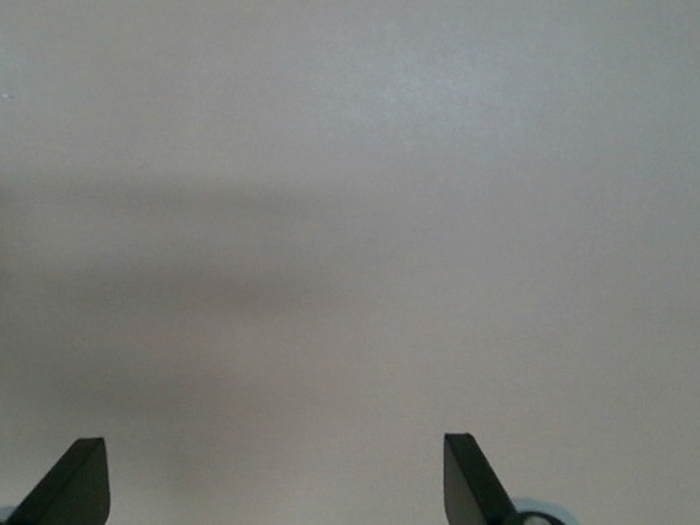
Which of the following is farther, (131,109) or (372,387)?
(372,387)

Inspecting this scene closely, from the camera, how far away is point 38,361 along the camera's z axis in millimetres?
596

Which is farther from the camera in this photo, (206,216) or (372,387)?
(372,387)

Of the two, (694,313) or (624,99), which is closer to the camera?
(624,99)

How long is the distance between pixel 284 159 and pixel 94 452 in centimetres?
43.7

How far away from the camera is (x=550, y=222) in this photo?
58.1 centimetres

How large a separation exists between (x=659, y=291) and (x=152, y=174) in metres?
0.530

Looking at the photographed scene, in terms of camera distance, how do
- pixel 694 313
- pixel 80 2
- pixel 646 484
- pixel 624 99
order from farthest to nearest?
1. pixel 646 484
2. pixel 694 313
3. pixel 624 99
4. pixel 80 2

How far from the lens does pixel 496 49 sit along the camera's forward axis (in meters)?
0.540

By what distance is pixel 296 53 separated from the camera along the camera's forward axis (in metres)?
0.534

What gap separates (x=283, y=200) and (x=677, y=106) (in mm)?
392

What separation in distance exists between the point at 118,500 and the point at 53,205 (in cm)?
34.1

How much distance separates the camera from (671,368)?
62.2 cm

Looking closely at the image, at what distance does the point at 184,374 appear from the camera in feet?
1.988

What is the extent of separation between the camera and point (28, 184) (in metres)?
0.552

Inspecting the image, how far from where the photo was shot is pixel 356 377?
613 mm

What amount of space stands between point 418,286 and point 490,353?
107 mm

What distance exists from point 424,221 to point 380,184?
0.058 metres

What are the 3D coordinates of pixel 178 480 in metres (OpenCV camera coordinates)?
(-0.193, 0.244, 0.635)

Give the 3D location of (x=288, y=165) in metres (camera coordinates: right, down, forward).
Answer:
(-0.061, -0.096, 0.558)

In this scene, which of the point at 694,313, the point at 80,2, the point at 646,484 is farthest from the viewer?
the point at 646,484

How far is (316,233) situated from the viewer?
0.575 meters

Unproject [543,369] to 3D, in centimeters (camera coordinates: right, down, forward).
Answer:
(20.3, 11.3, 61.8)
